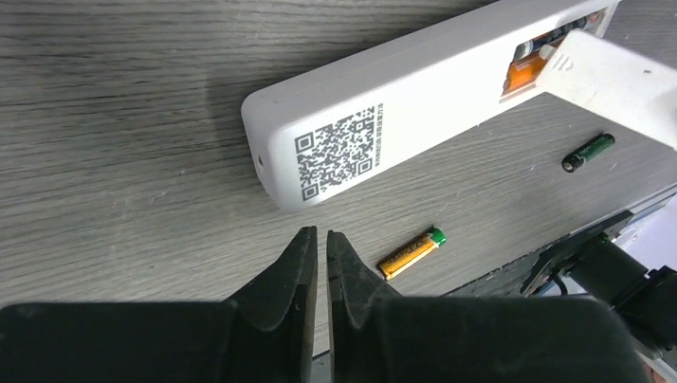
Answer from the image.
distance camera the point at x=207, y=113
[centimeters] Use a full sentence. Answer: The point at x=207, y=113 sits 11.1 cm from the camera.
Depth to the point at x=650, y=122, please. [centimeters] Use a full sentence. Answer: The estimated depth of the point at x=650, y=122 from the camera is 14.0 cm.
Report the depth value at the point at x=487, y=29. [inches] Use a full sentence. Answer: The range from the camera to the point at x=487, y=29 is 5.1 in.
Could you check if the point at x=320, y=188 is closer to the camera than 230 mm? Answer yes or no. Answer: Yes
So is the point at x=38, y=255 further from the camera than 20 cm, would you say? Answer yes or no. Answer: No
